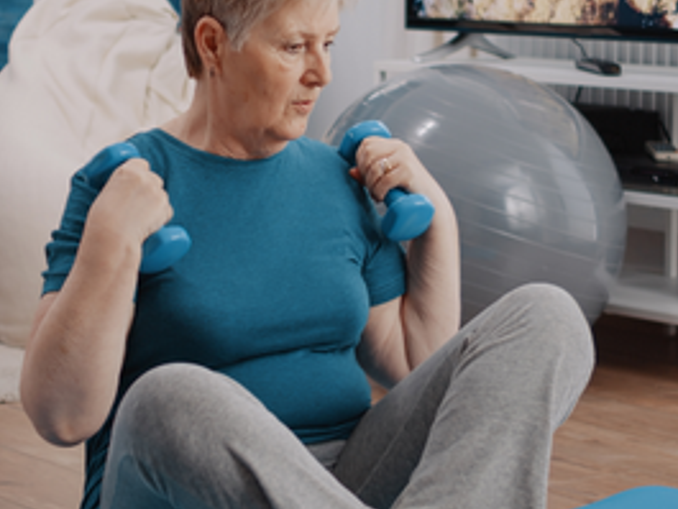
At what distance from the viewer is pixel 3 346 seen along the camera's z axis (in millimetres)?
3937

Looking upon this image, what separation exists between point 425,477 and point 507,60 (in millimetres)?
2498

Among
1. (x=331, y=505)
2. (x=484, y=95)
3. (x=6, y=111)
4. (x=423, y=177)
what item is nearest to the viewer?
(x=331, y=505)

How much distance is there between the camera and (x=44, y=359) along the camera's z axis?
180cm

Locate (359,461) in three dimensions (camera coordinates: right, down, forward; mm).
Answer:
(23, 230, 1996)

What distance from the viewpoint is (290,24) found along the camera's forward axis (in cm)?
184

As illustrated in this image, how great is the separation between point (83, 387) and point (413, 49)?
2951mm

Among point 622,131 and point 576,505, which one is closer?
point 576,505

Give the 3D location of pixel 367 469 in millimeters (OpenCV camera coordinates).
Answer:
(31, 238, 1989)

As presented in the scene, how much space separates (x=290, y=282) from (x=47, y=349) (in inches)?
10.9

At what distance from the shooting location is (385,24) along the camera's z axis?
15.6 ft

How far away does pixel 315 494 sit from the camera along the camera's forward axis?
1.71 metres

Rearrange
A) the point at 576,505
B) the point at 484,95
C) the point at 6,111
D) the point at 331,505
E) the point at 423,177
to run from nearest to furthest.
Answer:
the point at 331,505
the point at 423,177
the point at 576,505
the point at 484,95
the point at 6,111

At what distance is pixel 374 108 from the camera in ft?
11.7

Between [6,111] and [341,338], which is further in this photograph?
[6,111]

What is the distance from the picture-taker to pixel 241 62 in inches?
73.5

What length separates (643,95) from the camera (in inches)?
167

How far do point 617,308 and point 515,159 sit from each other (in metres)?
0.55

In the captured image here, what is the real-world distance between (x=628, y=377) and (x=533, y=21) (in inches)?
33.6

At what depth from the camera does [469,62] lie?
153 inches

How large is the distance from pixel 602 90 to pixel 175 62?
3.47 feet

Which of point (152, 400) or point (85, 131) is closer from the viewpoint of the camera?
point (152, 400)

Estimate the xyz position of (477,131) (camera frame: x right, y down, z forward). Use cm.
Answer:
(26, -23, 338)
